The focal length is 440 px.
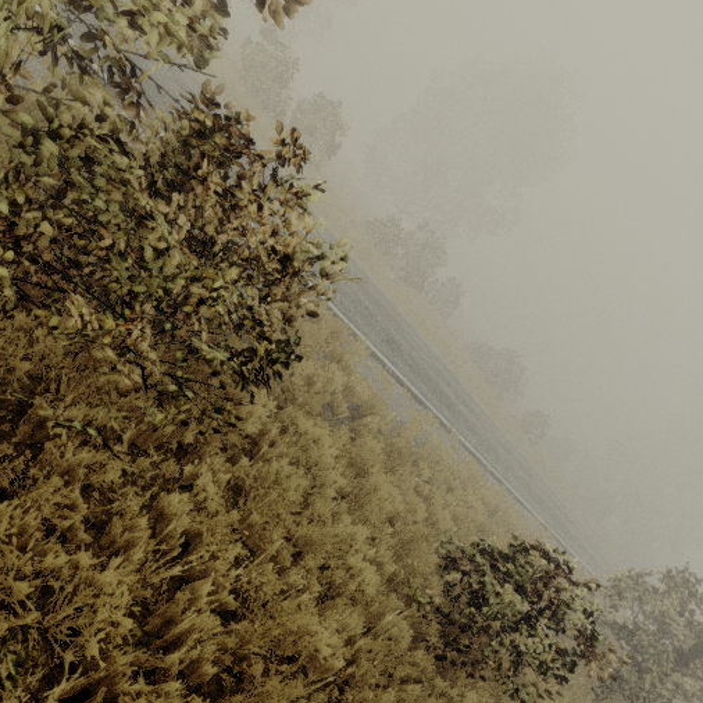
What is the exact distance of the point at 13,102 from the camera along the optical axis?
2861 mm

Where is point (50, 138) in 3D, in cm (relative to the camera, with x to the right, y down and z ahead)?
(-173, -123, 264)

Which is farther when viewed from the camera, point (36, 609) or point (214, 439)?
point (214, 439)

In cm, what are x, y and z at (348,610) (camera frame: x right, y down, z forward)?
(-3, 256, 432)

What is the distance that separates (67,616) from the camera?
2.66 meters

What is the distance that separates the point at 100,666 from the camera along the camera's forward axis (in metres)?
2.31

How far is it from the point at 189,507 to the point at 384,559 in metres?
2.89

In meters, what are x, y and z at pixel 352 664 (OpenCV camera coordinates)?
(0.01, 3.02, 4.20)

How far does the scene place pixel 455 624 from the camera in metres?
5.70

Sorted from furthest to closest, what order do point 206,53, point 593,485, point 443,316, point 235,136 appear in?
point 593,485
point 443,316
point 206,53
point 235,136

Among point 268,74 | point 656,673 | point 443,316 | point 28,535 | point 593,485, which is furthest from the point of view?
point 593,485

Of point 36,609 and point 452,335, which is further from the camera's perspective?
point 452,335

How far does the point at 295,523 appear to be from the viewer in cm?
475

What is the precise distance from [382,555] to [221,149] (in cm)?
476

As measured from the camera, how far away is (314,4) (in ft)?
112

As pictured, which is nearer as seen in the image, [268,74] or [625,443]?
[268,74]

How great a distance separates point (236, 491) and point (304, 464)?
39.4 inches

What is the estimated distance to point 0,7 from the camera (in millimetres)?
2252
